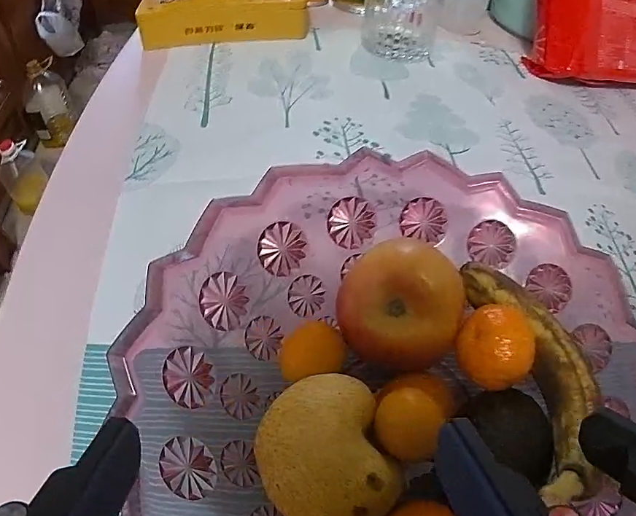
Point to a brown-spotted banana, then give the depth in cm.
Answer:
[563, 366], 19.3 cm

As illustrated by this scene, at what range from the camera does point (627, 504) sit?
156mm

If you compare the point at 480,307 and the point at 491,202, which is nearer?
the point at 480,307

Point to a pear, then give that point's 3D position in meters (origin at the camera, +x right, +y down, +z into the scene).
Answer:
(322, 455), at (0.003, 0.074, 0.157)

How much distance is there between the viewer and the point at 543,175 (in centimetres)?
35.5

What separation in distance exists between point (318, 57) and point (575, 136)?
0.901ft

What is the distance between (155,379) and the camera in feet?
0.597

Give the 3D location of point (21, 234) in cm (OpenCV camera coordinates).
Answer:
(-90.1, -9.6, 116.0)

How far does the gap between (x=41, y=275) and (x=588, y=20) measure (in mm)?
589

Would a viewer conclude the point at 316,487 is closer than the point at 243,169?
Yes

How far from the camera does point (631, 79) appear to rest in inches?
17.93

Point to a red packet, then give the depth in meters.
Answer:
[602, 17], 0.389 meters

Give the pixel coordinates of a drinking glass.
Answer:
(397,17)

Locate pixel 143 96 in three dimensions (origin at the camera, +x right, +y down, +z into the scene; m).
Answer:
(-0.160, -0.156, 0.380)

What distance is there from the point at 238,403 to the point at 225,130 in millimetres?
230

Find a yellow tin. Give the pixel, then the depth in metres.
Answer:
(224, 9), 0.410 metres

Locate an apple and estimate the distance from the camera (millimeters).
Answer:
[397,313], 205 millimeters

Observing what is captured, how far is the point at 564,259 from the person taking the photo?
23.1cm

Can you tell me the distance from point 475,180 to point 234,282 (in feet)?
0.482

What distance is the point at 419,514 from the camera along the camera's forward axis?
0.159m

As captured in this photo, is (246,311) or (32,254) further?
(32,254)

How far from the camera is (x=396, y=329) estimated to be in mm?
204

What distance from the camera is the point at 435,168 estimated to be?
24.6 cm
